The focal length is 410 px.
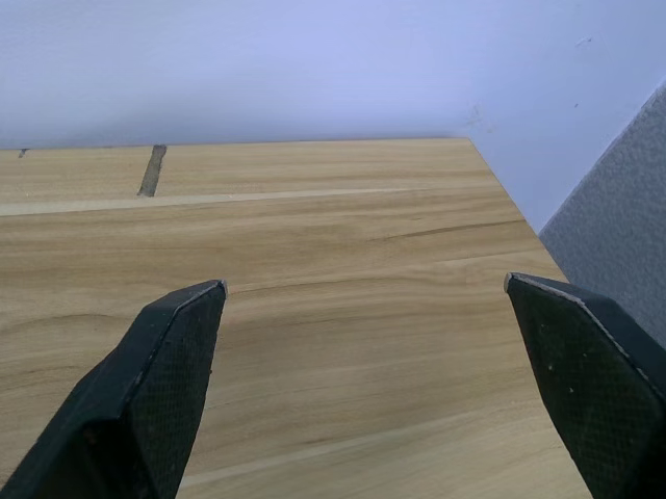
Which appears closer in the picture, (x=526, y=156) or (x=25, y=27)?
(x=25, y=27)

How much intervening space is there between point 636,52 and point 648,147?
10.9 cm

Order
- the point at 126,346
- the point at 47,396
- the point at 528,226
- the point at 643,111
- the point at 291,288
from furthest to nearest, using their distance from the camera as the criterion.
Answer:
the point at 643,111, the point at 528,226, the point at 291,288, the point at 47,396, the point at 126,346

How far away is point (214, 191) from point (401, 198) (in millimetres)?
112

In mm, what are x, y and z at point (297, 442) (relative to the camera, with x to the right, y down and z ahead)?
(-13, 70, 147)

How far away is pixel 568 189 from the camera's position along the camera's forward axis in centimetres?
46.8

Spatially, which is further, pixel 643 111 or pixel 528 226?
pixel 643 111

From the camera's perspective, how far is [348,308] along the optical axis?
0.19 m

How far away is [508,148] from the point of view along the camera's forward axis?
0.37 m

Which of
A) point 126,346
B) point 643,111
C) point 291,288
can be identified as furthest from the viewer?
point 643,111

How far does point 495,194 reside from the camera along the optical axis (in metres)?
0.27

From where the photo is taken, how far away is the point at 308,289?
19.2cm

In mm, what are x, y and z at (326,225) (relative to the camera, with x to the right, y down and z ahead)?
(-4, -14, 225)

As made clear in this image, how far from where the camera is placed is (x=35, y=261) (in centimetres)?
17.7

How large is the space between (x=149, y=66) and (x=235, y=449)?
211 millimetres

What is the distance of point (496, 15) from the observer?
0.27 meters

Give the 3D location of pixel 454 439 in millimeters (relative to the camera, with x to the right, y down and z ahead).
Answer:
(48, 74, 158)

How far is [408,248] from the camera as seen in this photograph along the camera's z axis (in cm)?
22.5

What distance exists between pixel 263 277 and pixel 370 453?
0.09m

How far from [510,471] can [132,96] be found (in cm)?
27.5

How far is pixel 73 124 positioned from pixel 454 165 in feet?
0.82

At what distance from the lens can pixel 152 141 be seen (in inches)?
10.49

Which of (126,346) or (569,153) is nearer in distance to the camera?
(126,346)
